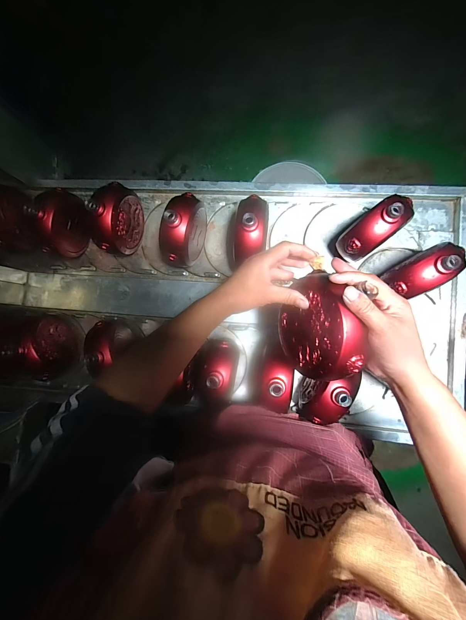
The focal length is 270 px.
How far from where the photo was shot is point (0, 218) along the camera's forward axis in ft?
1.778

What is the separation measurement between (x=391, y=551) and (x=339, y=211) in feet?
1.904

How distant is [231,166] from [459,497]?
1.387 meters

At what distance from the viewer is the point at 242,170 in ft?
4.208

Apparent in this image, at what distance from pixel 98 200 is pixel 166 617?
55.2 centimetres

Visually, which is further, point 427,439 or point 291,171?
point 291,171

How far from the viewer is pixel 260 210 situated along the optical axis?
48.2 centimetres

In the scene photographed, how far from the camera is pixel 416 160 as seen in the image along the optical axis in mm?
1253

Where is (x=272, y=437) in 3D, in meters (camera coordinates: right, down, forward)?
(0.058, 0.186, 0.391)

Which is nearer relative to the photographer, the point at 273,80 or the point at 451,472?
the point at 451,472

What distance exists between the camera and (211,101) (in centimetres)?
127.8

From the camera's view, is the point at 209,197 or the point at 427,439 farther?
the point at 209,197

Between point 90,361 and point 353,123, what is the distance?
153.3 cm

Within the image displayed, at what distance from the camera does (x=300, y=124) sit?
132.2 cm

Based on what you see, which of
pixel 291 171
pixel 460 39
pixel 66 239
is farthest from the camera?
pixel 460 39

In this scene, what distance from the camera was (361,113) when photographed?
127.7cm

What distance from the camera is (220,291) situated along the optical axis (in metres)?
0.355

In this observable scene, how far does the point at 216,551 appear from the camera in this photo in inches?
6.67

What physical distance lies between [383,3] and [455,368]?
146.5 centimetres

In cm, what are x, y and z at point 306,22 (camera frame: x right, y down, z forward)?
(31.1, -122.2, 113.7)

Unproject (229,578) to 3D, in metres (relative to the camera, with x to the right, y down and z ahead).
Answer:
(-0.002, 0.158, 0.157)

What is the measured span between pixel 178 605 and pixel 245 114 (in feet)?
5.321

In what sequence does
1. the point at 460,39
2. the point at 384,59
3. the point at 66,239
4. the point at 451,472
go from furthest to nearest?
the point at 384,59 > the point at 460,39 > the point at 66,239 > the point at 451,472
